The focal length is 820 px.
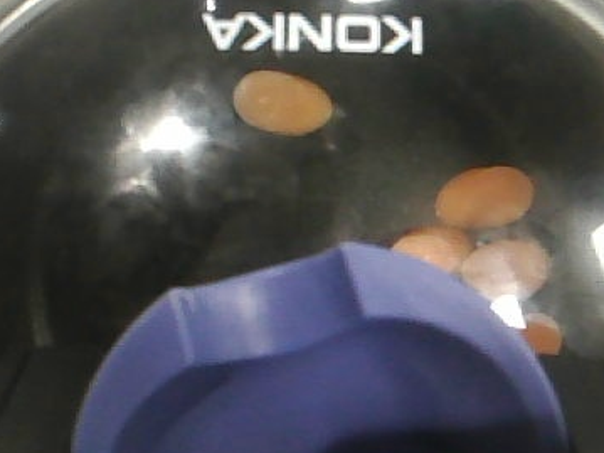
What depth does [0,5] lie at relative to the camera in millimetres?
144

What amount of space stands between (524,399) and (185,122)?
3.41 inches

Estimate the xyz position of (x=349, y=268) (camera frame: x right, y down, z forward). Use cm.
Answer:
(0.5, 0.4, 8.3)

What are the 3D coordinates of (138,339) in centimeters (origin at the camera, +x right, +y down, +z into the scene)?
(-1.7, 1.2, 8.5)

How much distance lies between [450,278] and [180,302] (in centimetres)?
2.9

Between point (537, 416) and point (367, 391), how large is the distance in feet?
0.059

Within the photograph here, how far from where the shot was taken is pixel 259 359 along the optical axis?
3.23 inches

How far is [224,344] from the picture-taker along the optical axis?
82 millimetres

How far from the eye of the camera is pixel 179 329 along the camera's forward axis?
0.083 m

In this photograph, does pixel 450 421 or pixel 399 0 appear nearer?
pixel 450 421

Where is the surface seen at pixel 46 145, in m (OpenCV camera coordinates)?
(-0.045, -0.014, 0.147)

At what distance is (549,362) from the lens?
4.14 inches

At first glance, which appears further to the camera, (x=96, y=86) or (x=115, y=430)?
(x=96, y=86)

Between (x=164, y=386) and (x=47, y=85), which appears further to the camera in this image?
(x=47, y=85)

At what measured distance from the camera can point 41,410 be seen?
0.095 meters

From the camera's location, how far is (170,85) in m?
0.150

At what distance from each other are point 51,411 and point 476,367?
0.048m

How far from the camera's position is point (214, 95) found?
0.495ft

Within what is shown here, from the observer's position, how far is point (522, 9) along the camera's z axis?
156 millimetres
